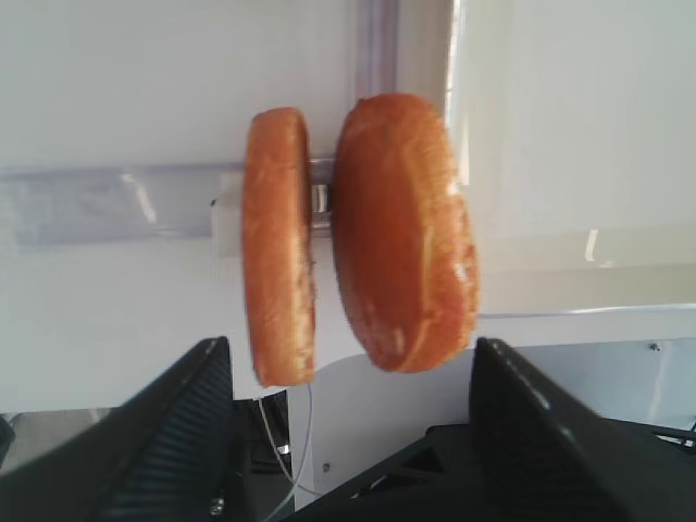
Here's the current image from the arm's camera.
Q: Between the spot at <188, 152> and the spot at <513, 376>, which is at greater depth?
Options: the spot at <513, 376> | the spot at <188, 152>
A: the spot at <188, 152>
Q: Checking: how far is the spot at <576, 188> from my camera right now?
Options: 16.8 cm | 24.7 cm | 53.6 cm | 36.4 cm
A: 24.7 cm
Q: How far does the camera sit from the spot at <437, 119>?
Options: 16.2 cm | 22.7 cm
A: 16.2 cm
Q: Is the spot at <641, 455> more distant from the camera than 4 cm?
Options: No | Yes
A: Yes
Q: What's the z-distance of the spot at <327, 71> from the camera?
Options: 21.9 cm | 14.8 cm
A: 21.9 cm
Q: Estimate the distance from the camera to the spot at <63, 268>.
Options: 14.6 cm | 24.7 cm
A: 24.7 cm
